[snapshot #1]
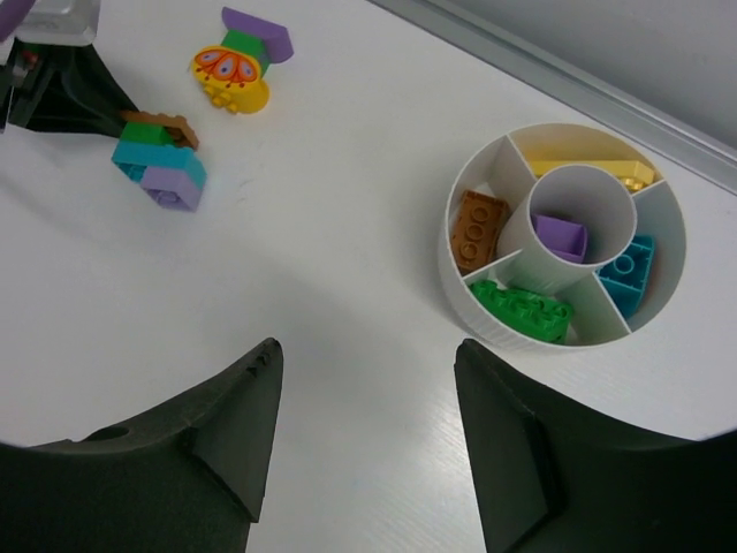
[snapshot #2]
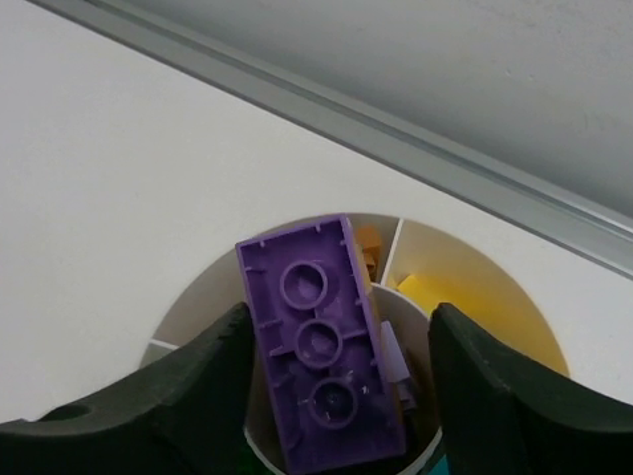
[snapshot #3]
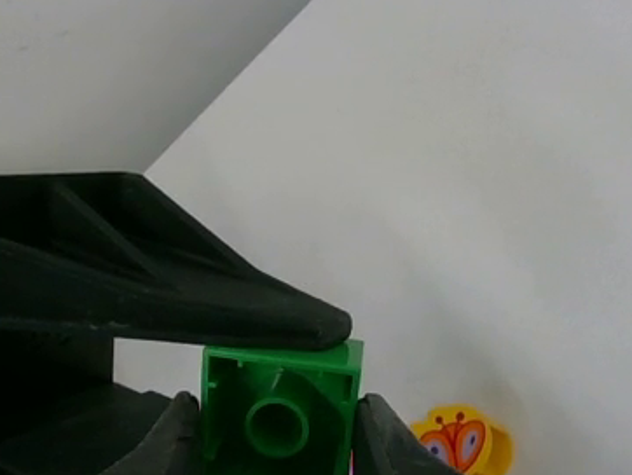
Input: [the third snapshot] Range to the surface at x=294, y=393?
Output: Estimated at 5.4 in.
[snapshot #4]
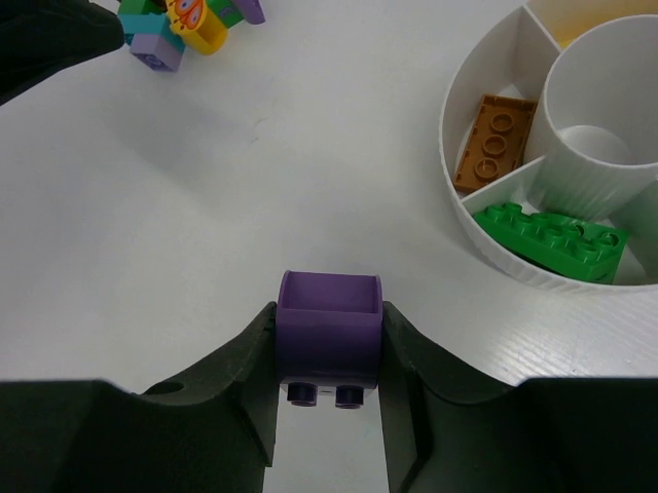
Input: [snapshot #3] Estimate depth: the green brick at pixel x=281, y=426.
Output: Close to 5.6 in.
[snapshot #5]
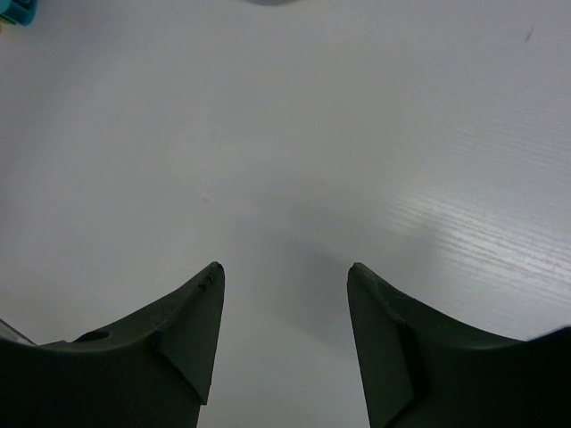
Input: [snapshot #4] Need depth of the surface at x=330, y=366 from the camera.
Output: About 4.9 in from the camera.
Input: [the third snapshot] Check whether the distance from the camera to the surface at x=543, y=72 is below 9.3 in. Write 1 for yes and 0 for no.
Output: 0
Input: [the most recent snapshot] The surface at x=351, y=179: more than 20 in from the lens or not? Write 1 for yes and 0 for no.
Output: 0
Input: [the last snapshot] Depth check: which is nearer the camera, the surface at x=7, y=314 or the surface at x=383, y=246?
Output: The surface at x=383, y=246 is nearer.
